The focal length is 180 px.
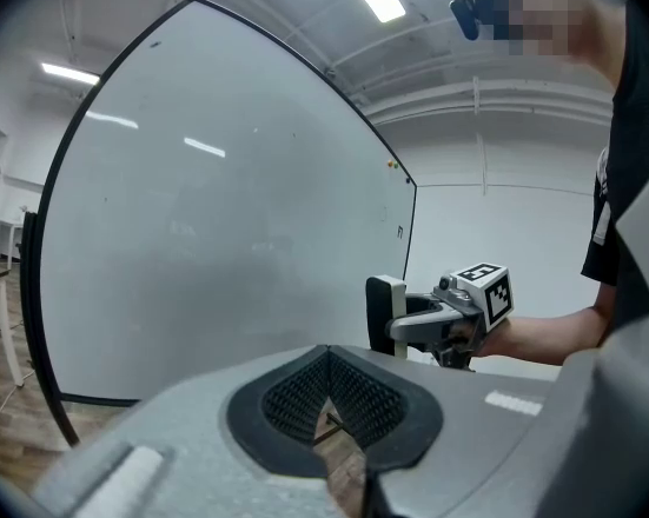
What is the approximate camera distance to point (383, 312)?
20.8 cm

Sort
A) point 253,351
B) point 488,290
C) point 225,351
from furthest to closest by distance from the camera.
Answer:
point 253,351 > point 225,351 > point 488,290

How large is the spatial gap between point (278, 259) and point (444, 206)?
1.671 metres

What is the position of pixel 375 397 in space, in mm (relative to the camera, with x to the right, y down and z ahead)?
(22, 60, 63)

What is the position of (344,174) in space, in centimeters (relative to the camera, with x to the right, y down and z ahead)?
(5.9, -25.4, 50.3)

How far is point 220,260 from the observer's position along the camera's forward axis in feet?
0.993

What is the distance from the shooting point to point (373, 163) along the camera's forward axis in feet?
1.986

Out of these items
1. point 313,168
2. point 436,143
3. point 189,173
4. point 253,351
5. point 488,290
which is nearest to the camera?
point 488,290

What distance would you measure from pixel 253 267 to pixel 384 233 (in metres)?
0.539

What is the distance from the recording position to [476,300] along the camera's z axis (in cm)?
18.1

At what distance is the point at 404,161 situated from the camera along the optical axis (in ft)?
5.712

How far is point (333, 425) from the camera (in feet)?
3.464

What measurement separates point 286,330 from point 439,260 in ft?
4.820

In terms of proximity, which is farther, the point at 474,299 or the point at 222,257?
the point at 222,257

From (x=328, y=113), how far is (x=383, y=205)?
390 mm

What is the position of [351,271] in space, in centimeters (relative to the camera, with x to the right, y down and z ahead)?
(8.8, 4.0, 57.2)

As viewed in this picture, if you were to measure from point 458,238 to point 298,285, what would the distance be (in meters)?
1.524

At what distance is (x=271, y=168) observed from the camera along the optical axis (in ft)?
1.144

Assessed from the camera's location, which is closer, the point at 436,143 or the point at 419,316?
the point at 419,316

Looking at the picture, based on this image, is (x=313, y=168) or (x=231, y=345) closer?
(x=231, y=345)

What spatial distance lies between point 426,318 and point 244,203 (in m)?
0.356

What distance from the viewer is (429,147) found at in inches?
61.91

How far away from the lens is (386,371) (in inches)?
2.69
